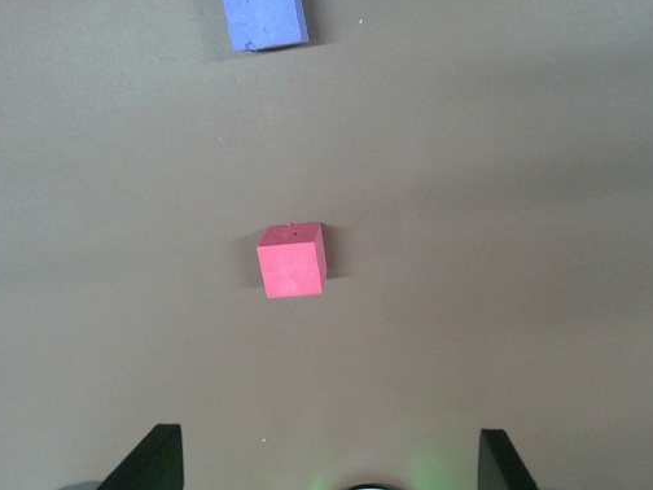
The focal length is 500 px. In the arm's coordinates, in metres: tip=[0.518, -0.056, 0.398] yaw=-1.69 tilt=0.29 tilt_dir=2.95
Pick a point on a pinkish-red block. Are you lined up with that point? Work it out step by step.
Pinkish-red block: pixel (290, 249)
Where the gripper would land: (359, 187)
Offset right in the picture ≈ -0.070 m
Offset up in the picture ≈ -0.050 m
Picture right, in the arm's axes = (cos(yaw), sin(yaw)) = (cos(-1.69), sin(-1.69)) = (-0.119, -0.993)
Picture up, in the arm's axes = (-sin(yaw), cos(yaw)) = (0.993, -0.119)
Move = offset right · picture right + offset up · picture up = -0.070 · (-0.119, -0.993) + (-0.050) · (0.993, -0.119) = (-0.041, 0.075) m
Goal = tip + move = (0.518, -0.056) + (-0.041, 0.075) = (0.477, 0.019) m
Length of the move = √((-0.041)² + 0.075²) = 0.085 m
Lined up (within 0.02 m)? 0.085 ≥ 0.02, so no
